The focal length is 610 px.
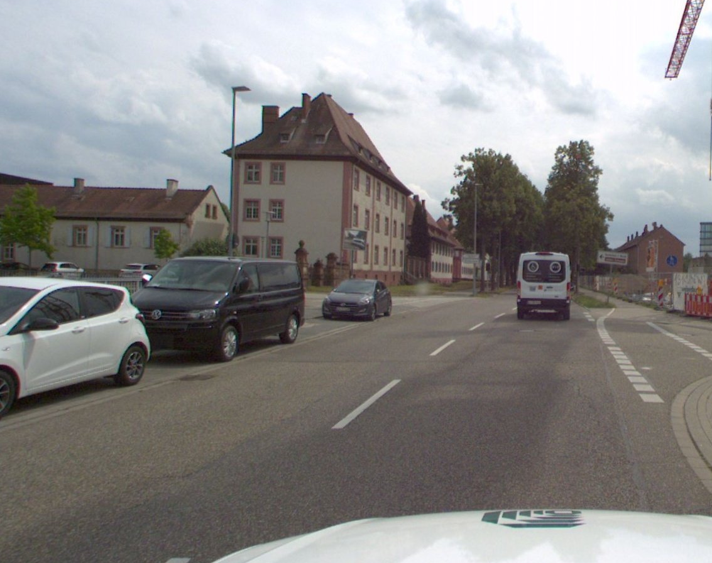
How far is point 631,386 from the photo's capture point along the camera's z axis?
7.75 m

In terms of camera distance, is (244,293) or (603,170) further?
(603,170)

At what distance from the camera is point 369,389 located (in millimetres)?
8643

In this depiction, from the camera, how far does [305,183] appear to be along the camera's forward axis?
2260 inches

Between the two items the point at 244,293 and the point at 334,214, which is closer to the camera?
the point at 244,293

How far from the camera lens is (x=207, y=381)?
9.74 m

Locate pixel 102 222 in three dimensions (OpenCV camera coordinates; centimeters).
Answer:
(-2148, -529, 6316)

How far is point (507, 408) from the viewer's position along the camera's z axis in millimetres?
6948

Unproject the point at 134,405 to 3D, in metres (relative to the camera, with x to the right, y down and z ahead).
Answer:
(-2.47, 1.46, 8.27)

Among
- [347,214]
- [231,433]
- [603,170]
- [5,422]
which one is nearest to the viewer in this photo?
[231,433]

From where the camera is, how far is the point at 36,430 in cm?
717

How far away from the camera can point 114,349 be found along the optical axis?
379 inches

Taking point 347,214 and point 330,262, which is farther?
point 347,214

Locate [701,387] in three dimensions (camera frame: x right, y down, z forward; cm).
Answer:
(484, 150, 771)

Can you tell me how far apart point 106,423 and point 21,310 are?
305cm

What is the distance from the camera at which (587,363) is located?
397 inches

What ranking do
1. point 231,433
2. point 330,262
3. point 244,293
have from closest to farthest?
point 231,433 < point 244,293 < point 330,262

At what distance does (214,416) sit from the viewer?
7.41 metres

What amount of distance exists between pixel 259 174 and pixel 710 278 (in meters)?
41.2

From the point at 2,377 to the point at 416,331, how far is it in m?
11.3

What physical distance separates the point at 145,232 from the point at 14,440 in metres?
57.3

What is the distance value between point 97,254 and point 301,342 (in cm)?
5230

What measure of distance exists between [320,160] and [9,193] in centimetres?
3129
